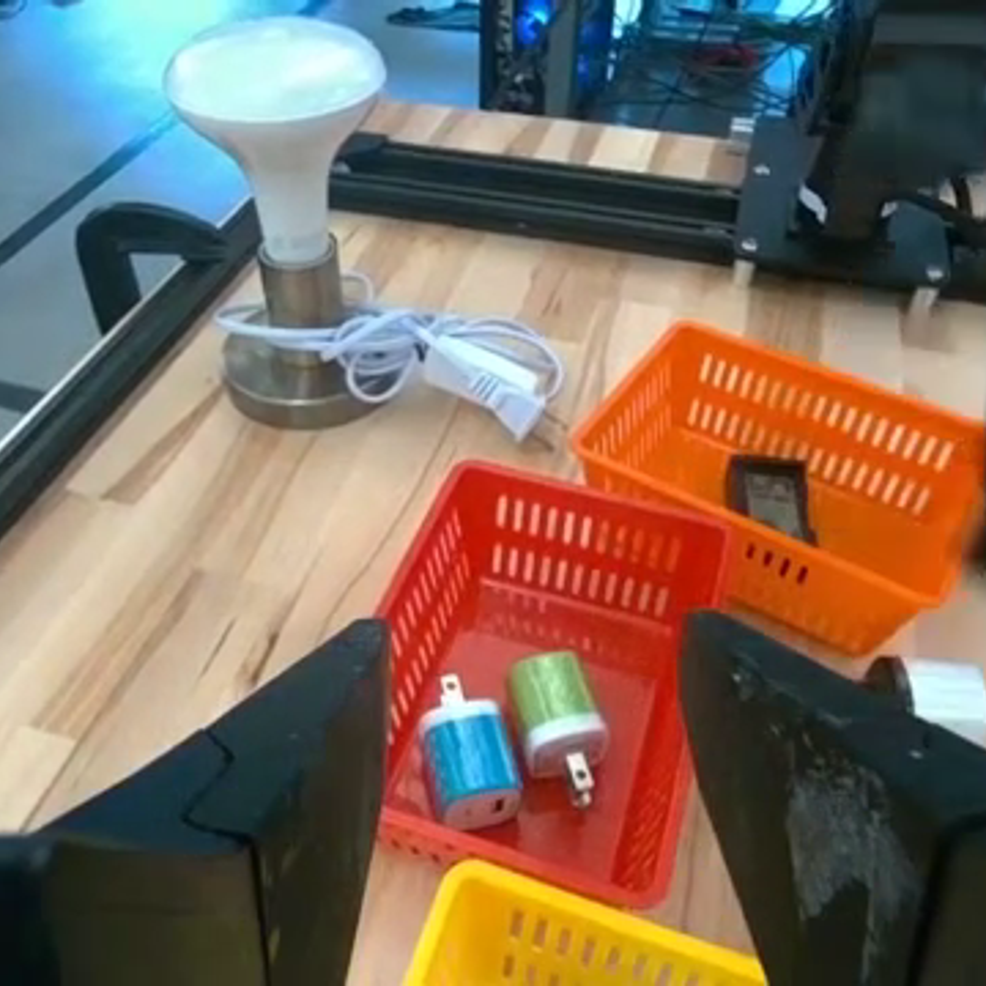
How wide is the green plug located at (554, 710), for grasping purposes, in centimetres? Approx. 3.0 centimetres
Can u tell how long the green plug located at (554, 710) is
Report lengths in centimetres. Approx. 5.4 centimetres
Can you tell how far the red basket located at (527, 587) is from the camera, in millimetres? Approx. 380 millimetres
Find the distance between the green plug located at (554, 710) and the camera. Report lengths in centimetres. Approx. 30.8 centimetres
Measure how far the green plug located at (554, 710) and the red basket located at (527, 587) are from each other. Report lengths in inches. Approx. 3.2 inches
